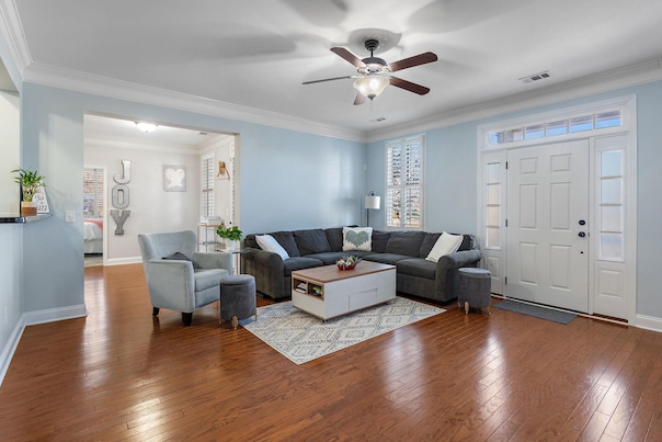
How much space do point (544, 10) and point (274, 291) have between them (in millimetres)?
4069

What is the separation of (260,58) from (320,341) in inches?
114

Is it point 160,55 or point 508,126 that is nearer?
point 160,55

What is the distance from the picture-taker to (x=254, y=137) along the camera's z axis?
5334mm

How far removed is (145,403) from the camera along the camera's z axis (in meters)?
2.24

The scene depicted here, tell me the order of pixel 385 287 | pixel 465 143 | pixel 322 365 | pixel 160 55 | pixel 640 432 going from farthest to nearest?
1. pixel 465 143
2. pixel 385 287
3. pixel 160 55
4. pixel 322 365
5. pixel 640 432

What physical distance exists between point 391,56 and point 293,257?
3183 mm

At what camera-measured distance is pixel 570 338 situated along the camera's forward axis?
3.28 metres

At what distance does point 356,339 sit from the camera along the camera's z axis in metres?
3.26

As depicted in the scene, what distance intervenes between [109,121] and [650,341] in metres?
8.18

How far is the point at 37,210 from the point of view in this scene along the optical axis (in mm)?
3540

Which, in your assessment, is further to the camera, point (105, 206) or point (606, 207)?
point (105, 206)

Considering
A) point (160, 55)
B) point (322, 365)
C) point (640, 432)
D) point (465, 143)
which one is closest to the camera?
point (640, 432)

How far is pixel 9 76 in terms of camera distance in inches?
116

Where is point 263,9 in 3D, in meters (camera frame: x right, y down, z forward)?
(-0.52, -1.63, 2.56)

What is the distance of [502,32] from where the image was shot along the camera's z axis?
2.85 m

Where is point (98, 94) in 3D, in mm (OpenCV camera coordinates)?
(-2788, -1512, 4030)

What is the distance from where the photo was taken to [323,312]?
364cm

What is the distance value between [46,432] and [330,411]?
1.64 meters

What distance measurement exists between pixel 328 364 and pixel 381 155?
465 cm

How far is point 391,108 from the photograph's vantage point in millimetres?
5101

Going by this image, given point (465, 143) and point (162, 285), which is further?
point (465, 143)

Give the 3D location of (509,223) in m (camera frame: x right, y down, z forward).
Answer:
(2.53, 0.03, 4.67)
